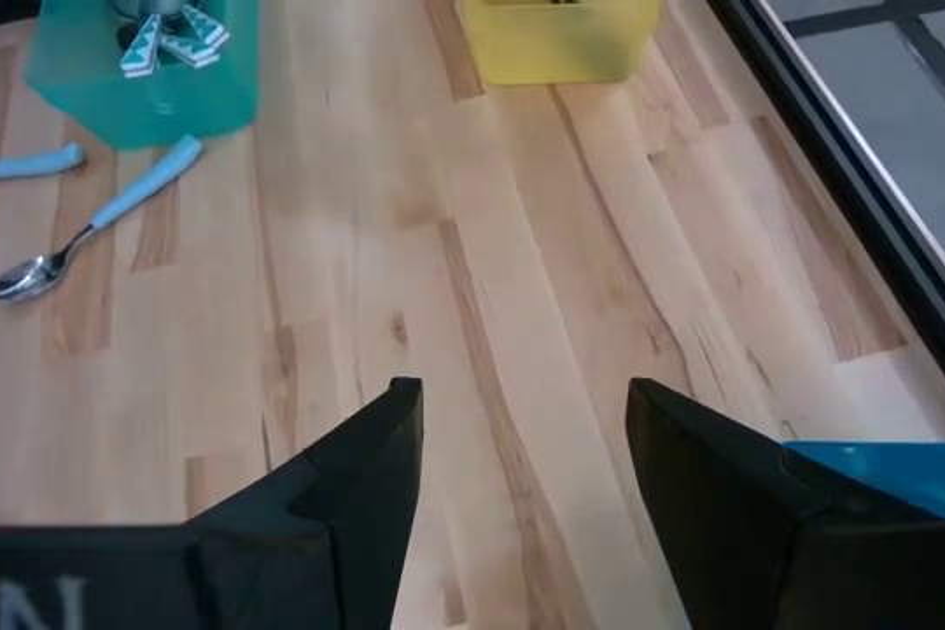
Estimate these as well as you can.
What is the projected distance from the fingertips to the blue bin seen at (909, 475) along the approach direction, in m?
0.114 m forward.
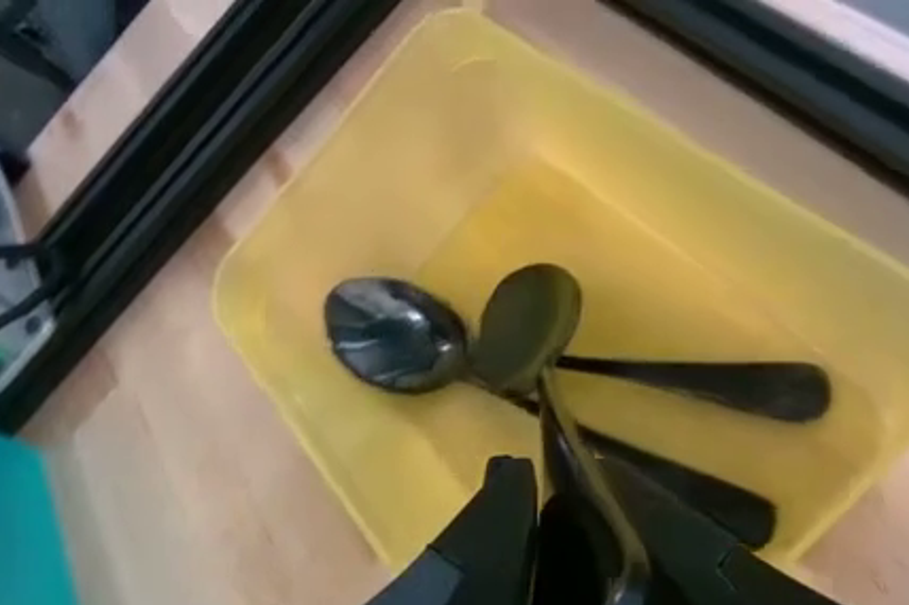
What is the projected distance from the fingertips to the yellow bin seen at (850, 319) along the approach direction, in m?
0.085 m forward.
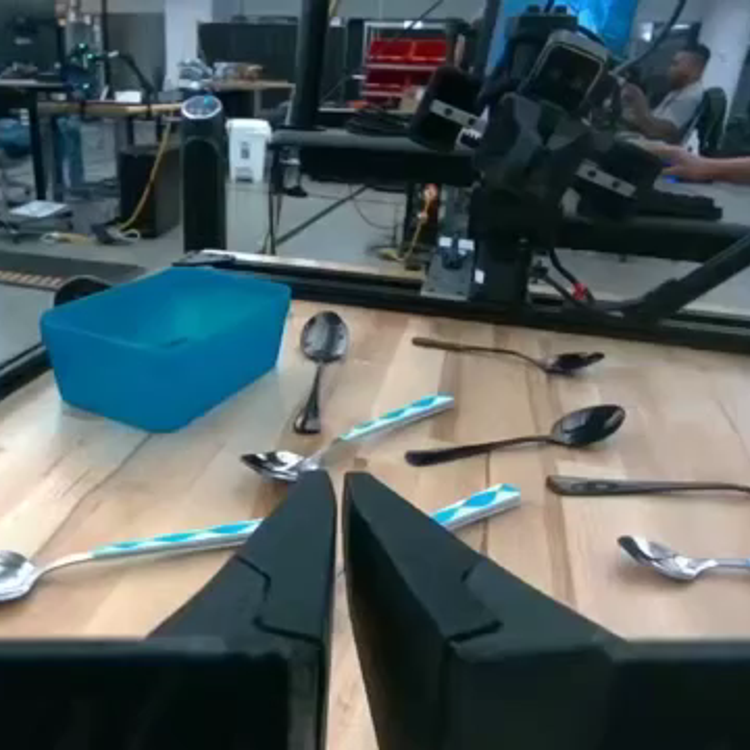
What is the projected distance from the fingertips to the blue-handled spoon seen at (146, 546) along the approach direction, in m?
0.199 m forward.
